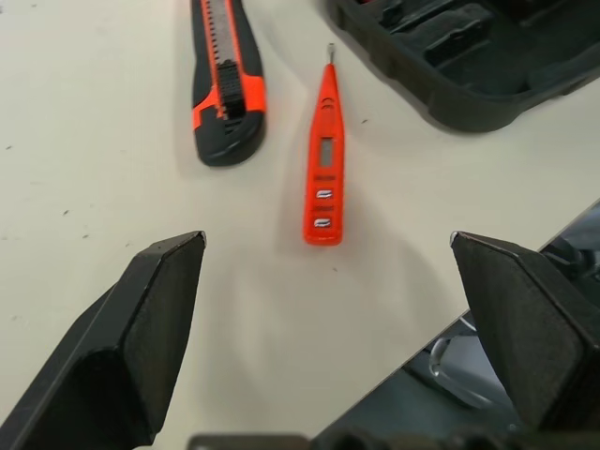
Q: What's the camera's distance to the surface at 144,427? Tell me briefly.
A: 6.6 centimetres from the camera.
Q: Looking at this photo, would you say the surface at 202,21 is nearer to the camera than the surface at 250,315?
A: No
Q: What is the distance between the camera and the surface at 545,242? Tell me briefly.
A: Close to 16.2 centimetres.
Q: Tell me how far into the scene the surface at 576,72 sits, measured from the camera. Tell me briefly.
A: It's roughly 16.1 centimetres from the lens.
